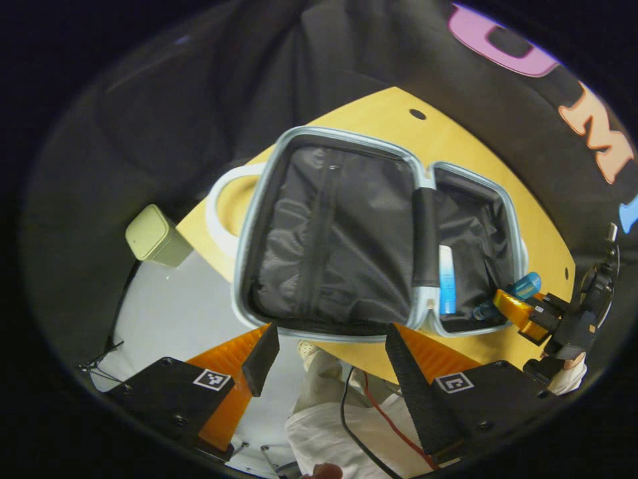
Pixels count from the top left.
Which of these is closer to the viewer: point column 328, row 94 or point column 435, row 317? point column 435, row 317
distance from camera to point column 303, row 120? around 870 mm
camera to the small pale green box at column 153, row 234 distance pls around 677 mm
